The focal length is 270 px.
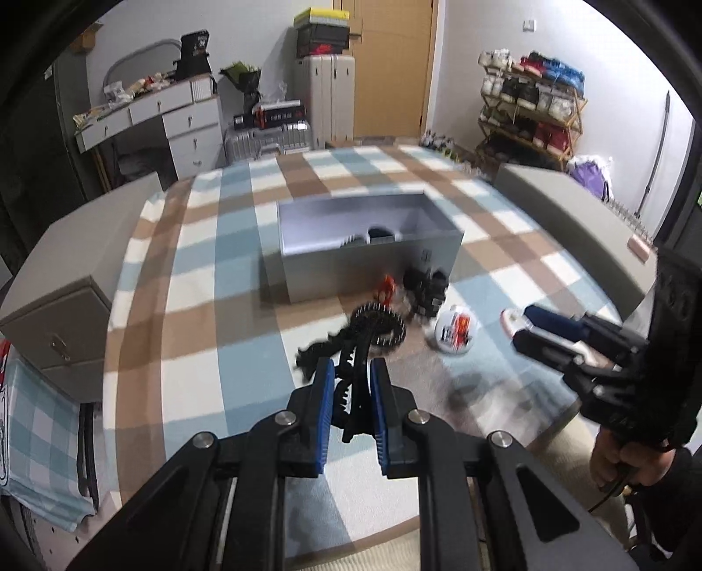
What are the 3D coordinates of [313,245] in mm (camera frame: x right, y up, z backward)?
(-48, 67, -325)

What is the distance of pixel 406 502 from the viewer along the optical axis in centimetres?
14.8

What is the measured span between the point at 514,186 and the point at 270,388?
0.59m

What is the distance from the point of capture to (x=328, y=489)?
15.6 centimetres

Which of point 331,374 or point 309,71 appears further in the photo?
point 309,71

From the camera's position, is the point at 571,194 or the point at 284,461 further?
the point at 571,194

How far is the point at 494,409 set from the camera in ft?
0.64

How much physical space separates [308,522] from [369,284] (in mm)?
221

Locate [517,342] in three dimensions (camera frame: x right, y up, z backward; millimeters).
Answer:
(108, -28, -150)

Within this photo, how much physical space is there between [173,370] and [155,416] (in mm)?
49

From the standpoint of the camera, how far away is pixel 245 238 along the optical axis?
340 mm

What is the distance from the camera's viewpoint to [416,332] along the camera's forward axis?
0.25m

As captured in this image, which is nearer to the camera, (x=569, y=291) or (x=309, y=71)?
(x=569, y=291)

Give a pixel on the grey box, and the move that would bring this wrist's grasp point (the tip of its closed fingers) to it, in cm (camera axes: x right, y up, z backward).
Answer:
(369, 268), offset (1.7, 6.5, -12.6)

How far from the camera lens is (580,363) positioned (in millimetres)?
113

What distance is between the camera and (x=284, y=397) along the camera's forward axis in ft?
0.66

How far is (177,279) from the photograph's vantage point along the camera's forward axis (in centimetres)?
28.5

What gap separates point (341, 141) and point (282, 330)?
1.59 metres
